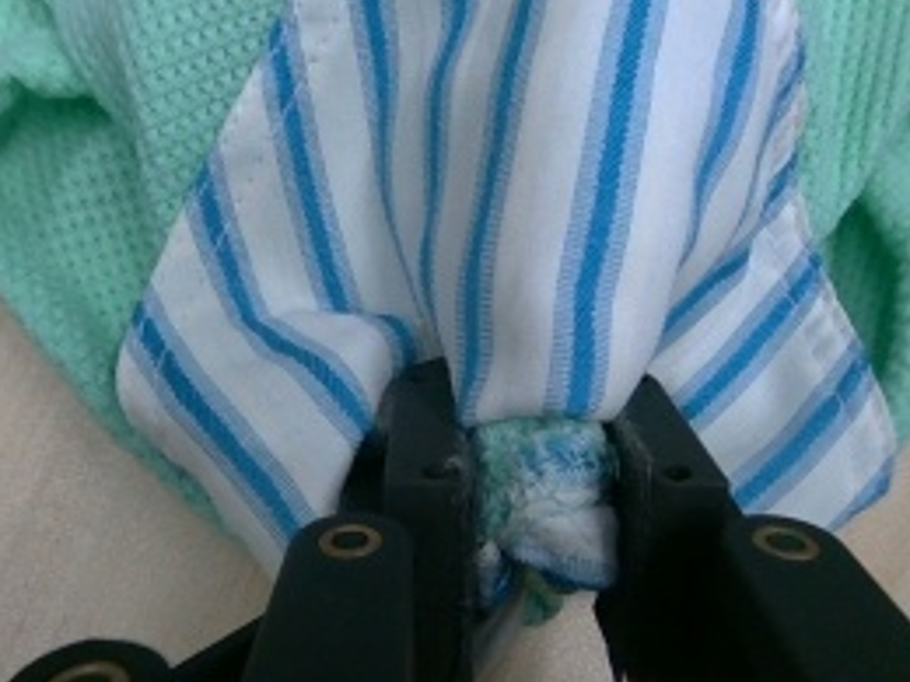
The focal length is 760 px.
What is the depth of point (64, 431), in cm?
11.2
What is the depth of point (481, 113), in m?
0.08
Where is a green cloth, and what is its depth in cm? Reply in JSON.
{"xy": [61, 169], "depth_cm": 9.7}
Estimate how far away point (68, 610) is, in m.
0.11
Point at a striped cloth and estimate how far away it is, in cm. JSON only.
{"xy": [498, 190], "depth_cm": 7.8}
